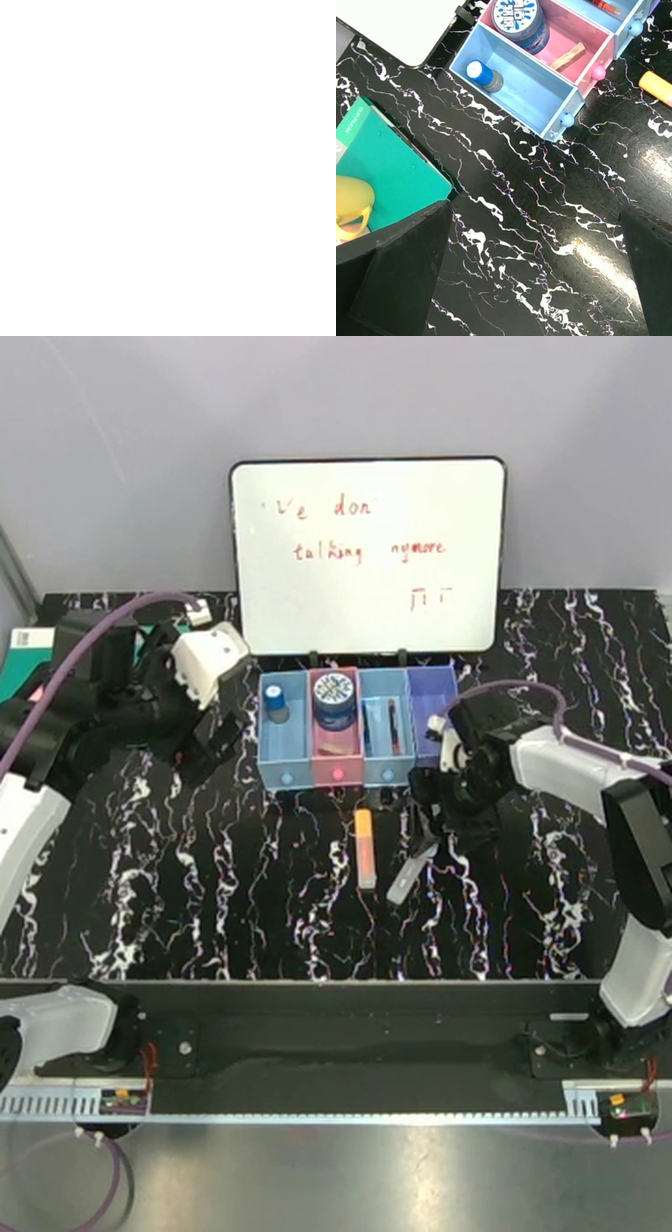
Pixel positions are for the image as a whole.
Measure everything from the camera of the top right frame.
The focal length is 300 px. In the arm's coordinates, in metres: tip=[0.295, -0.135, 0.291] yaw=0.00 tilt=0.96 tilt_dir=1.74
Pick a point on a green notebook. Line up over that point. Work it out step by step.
Green notebook: pixel (380, 160)
Where the gripper would land: (582, 198)
Offset right in the image ~ -0.332 m
Offset up in the image ~ 0.057 m
Image right, in the arm's axes = (cos(yaw), sin(yaw)) = (cos(0.00), sin(0.00)) = (1.000, 0.000)
Image up, in the arm's axes = (-sin(yaw), cos(yaw)) = (0.000, 1.000)
Move = offset right * image right + offset up * image up = -0.332 * (1.000, 0.000) + 0.057 * (0.000, 1.000) = (-0.332, 0.057) m
New position = tip + move = (0.295, -0.135) + (-0.332, 0.057) = (-0.037, -0.078) m
Distance to move = sqrt((-0.332)**2 + 0.057**2) = 0.337 m
Lined up before moving (within 0.02 m)? 0.337 >= 0.02, so no
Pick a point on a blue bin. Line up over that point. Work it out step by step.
Blue bin: pixel (525, 86)
Where the gripper would land: (582, 198)
Offset right in the image ~ -0.086 m
Offset up in the image ~ 0.166 m
Image right, in the arm's axes = (cos(yaw), sin(yaw)) = (cos(0.00), sin(0.00)) = (1.000, 0.000)
Image up, in the arm's axes = (-sin(yaw), cos(yaw)) = (0.000, 1.000)
Move = offset right * image right + offset up * image up = -0.086 * (1.000, 0.000) + 0.166 * (0.000, 1.000) = (-0.086, 0.166) m
New position = tip + move = (0.295, -0.135) + (-0.086, 0.166) = (0.209, 0.031) m
Distance to move = sqrt((-0.086)**2 + 0.166**2) = 0.187 m
Lined up before moving (within 0.02 m)? 0.187 >= 0.02, so no
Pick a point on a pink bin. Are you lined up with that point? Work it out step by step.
Pink bin: pixel (578, 32)
Where the gripper would land: (582, 198)
Offset right in the image ~ -0.003 m
Offset up in the image ~ 0.226 m
Image right, in the arm's axes = (cos(yaw), sin(yaw)) = (cos(0.00), sin(0.00)) = (1.000, 0.000)
Image up, in the arm's axes = (-sin(yaw), cos(yaw)) = (0.000, 1.000)
Move = offset right * image right + offset up * image up = -0.003 * (1.000, 0.000) + 0.226 * (0.000, 1.000) = (-0.003, 0.226) m
New position = tip + move = (0.295, -0.135) + (-0.003, 0.226) = (0.292, 0.091) m
Distance to move = sqrt((-0.003)**2 + 0.226**2) = 0.226 m
Lined up (within 0.02 m)? 0.226 >= 0.02, so no
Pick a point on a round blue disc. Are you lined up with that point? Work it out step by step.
Round blue disc: pixel (520, 17)
Where the gripper would land: (582, 198)
Offset right in the image ~ -0.074 m
Offset up in the image ~ 0.231 m
Image right, in the arm's axes = (cos(yaw), sin(yaw)) = (cos(0.00), sin(0.00)) = (1.000, 0.000)
Image up, in the arm's axes = (-sin(yaw), cos(yaw)) = (0.000, 1.000)
Move = offset right * image right + offset up * image up = -0.074 * (1.000, 0.000) + 0.231 * (0.000, 1.000) = (-0.074, 0.231) m
New position = tip + move = (0.295, -0.135) + (-0.074, 0.231) = (0.221, 0.096) m
Distance to move = sqrt((-0.074)**2 + 0.231**2) = 0.243 m
Lined up (within 0.02 m)? 0.243 >= 0.02, so no
